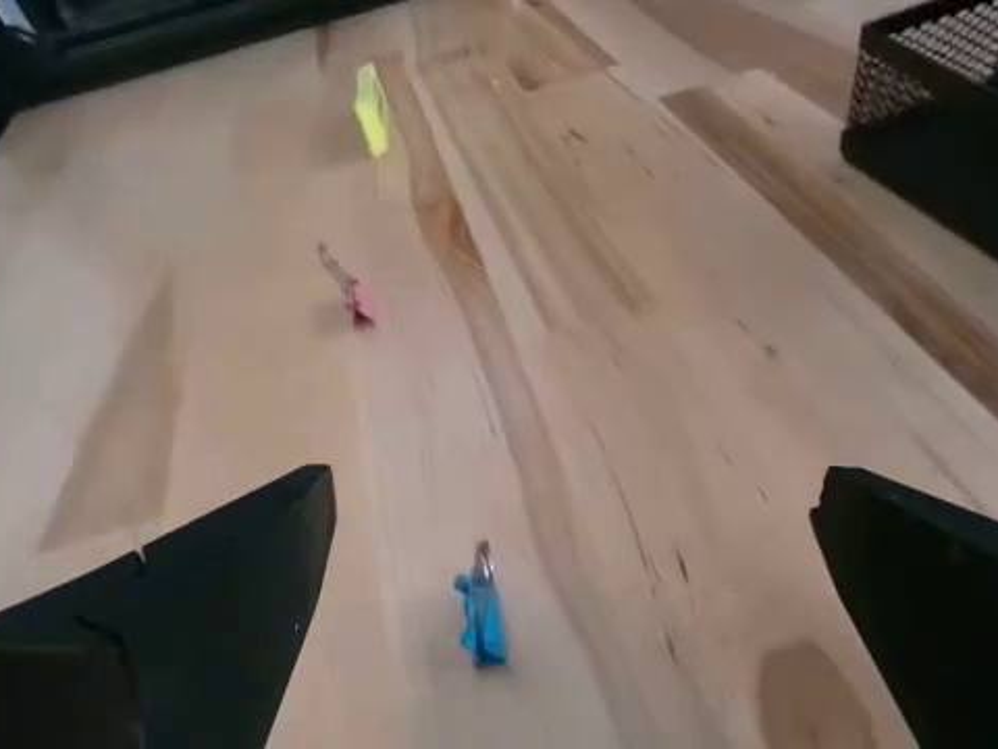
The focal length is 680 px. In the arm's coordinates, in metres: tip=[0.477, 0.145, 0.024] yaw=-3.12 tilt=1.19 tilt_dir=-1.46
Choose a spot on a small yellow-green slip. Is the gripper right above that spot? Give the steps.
Small yellow-green slip: at (369, 105)
Spot straight below the gripper: (605, 585)
Error right in the image ≈ -0.073 m
Error up in the image ≈ 0.201 m
Image right, in the arm's axes = (cos(yaw), sin(yaw)) = (cos(-3.12), sin(-3.12)) = (-1.000, -0.022)
Image up, in the arm's axes = (-sin(yaw), cos(yaw)) = (0.022, -1.000)
Move = error right × image right + error up × image up = -0.073 × (-1.000, -0.022) + 0.201 × (0.022, -1.000) = (0.077, -0.199) m
Goal = tip + move = (0.477, 0.145) + (0.077, -0.199) = (0.554, -0.054) m
Length of the move = √(0.077² + (-0.199)²) = 0.213 m
Lined up (within 0.02 m)? 0.213 ≥ 0.02, so no
